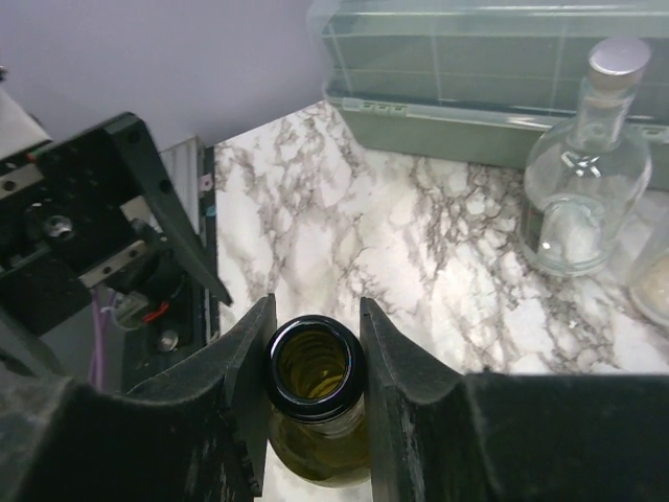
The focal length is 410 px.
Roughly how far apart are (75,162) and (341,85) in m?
0.34

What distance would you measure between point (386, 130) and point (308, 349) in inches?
17.42

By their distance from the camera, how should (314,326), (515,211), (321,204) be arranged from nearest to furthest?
(314,326) → (515,211) → (321,204)

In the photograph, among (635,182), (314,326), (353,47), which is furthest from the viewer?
(353,47)

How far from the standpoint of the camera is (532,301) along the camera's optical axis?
43.1 cm

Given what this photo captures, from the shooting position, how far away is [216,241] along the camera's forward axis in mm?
621

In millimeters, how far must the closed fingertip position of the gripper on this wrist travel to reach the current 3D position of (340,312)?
352

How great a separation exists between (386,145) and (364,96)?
9.5 centimetres

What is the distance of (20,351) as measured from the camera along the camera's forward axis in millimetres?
205

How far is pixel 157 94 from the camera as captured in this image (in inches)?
25.77

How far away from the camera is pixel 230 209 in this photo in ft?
2.09

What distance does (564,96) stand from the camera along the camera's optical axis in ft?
1.23

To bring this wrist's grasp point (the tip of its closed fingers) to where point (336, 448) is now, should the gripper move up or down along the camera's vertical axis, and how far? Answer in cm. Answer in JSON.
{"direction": "down", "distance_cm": 6.6}

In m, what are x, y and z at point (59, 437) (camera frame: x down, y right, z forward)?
(0.017, -0.026, 0.038)

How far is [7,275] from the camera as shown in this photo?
0.23 m

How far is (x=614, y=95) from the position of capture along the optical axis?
0.26m

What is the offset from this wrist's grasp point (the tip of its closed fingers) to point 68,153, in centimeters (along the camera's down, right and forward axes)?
(-7.5, -14.2, 7.3)

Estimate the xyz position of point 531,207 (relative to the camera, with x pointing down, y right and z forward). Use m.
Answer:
(-0.042, 0.174, 0.366)

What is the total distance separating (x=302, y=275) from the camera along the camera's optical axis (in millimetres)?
539

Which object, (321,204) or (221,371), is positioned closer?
(221,371)

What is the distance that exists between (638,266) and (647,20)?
0.22m

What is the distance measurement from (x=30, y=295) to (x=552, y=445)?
0.947 feet

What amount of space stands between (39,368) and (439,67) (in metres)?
0.41

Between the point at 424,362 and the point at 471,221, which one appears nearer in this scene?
the point at 424,362

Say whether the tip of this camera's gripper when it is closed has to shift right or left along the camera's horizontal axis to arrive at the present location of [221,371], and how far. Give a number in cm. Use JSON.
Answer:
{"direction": "left", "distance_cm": 1.8}

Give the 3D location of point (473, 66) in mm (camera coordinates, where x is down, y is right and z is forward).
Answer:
(-182, 131, 394)

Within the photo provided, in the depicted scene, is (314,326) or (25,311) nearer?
(314,326)
